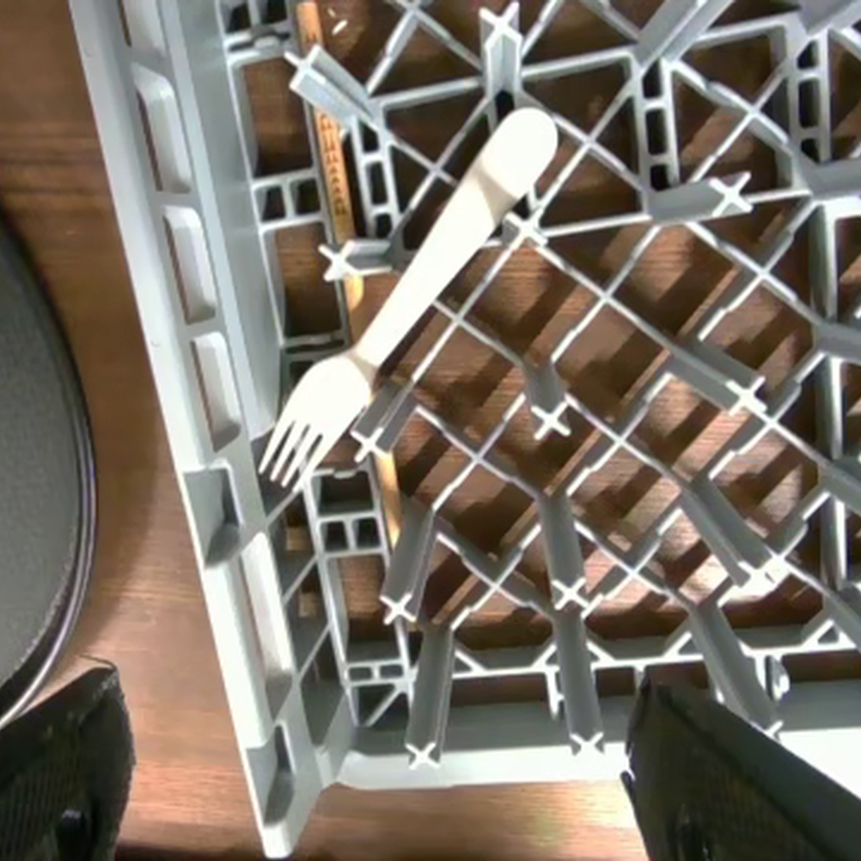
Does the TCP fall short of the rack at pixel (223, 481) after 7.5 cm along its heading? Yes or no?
Yes
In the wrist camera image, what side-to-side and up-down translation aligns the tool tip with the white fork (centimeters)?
Right 1.0 cm and up 0.2 cm
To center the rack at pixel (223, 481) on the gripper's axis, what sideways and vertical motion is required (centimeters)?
Left 5.2 cm and down 4.9 cm
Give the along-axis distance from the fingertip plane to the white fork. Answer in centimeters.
19.9 cm
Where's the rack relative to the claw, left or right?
Left
